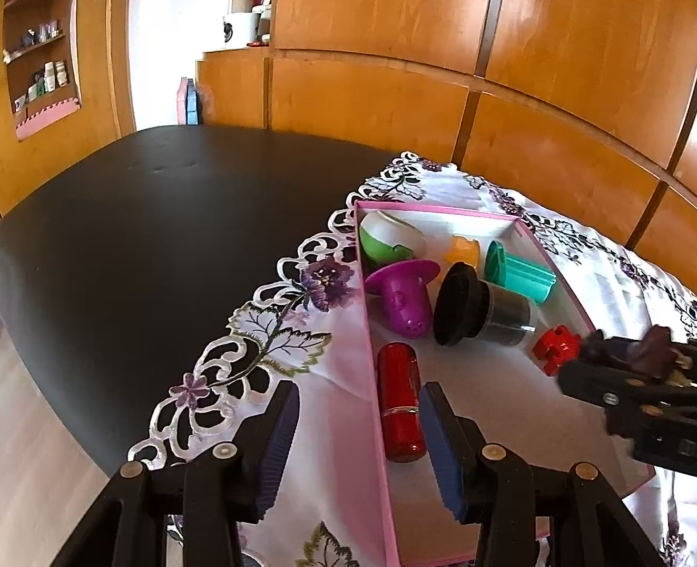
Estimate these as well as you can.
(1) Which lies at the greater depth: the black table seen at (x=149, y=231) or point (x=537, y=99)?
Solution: point (x=537, y=99)
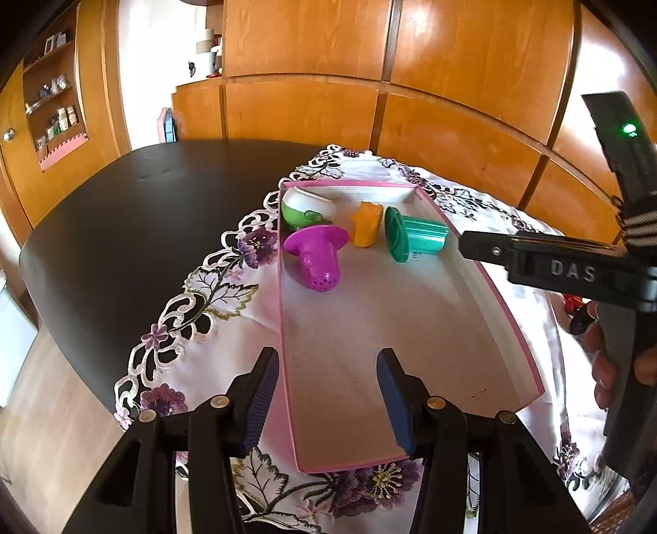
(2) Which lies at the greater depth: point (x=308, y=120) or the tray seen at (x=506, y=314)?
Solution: point (x=308, y=120)
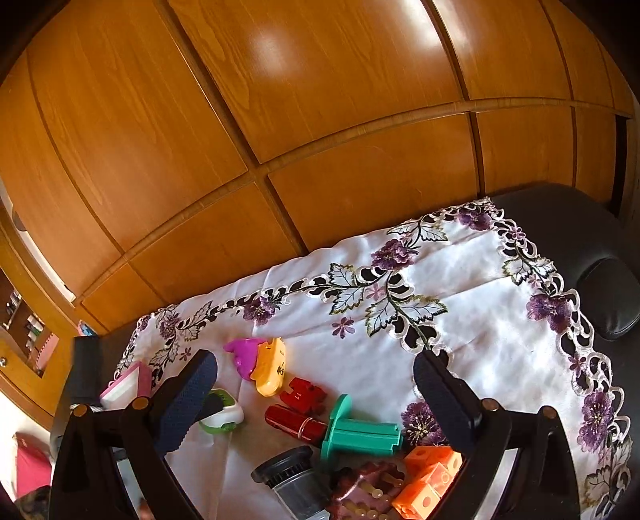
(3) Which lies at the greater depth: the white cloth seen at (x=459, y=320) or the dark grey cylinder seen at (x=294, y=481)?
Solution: the white cloth
